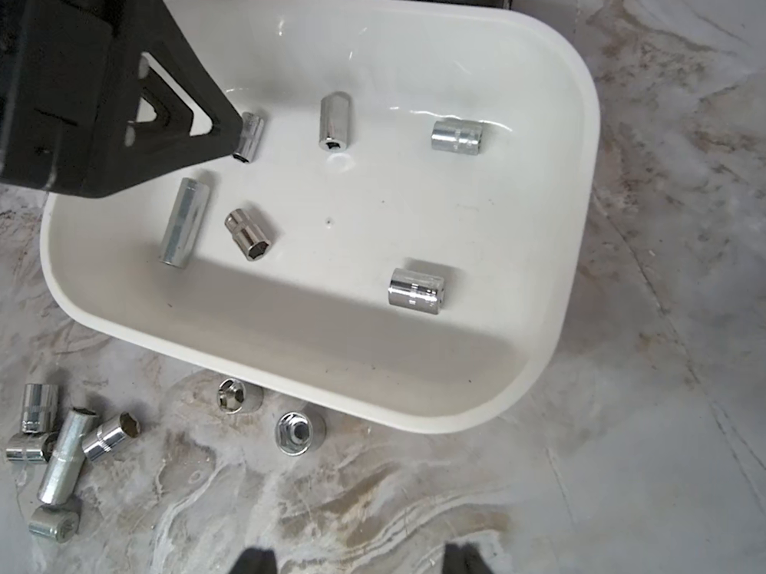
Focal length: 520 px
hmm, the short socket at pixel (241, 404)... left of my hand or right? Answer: left
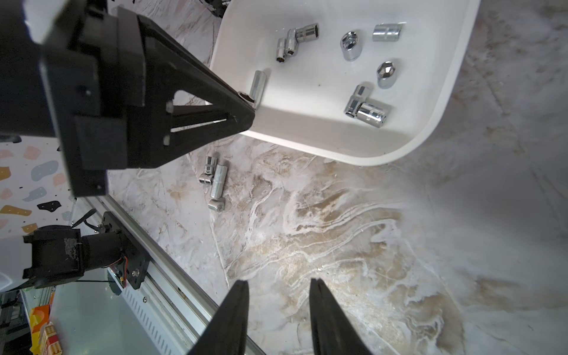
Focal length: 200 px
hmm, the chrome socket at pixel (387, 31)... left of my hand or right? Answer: right
